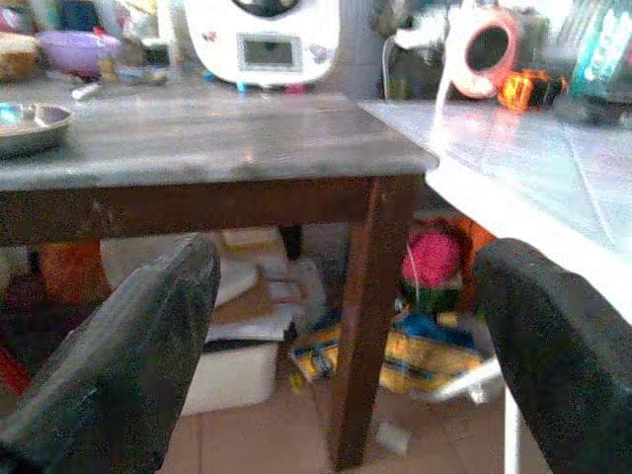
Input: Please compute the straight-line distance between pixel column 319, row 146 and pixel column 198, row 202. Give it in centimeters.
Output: 15.7 cm
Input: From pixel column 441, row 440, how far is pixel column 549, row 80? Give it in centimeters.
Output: 80.9 cm
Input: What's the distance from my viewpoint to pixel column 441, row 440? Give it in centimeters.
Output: 92.2 cm
